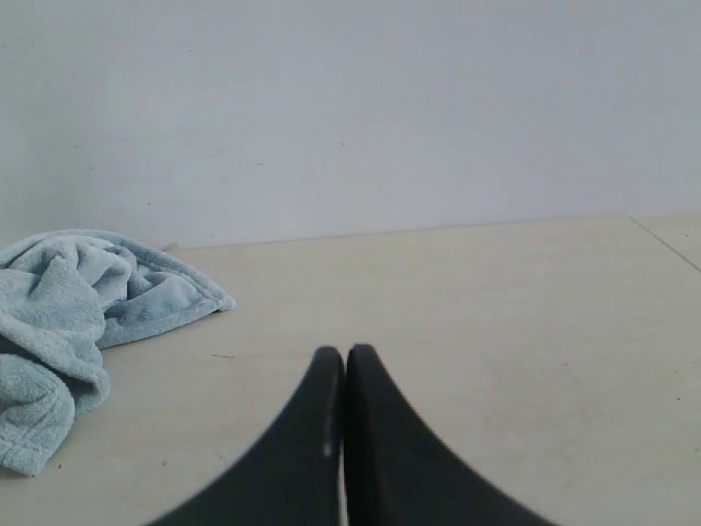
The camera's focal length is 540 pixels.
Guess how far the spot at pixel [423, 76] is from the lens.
0.613 metres
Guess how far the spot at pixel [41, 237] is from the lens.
0.458 metres
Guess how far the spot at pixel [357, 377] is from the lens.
0.100 metres
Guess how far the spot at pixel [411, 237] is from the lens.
0.689 metres
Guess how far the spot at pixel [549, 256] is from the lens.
0.610 metres
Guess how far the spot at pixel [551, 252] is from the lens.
0.618 metres
